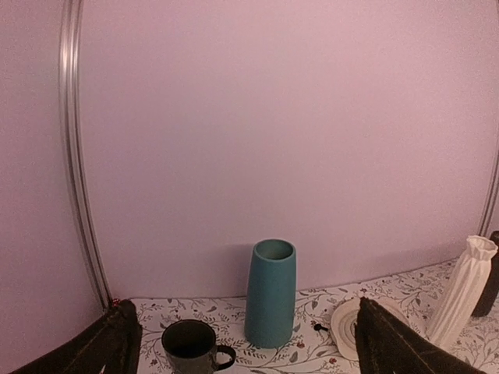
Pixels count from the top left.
Measured across, the teal vase at pixel (271, 292) comes to 8.3 cm.
The camera sees the teal vase at pixel (271, 292) at a depth of 40.9 cm.
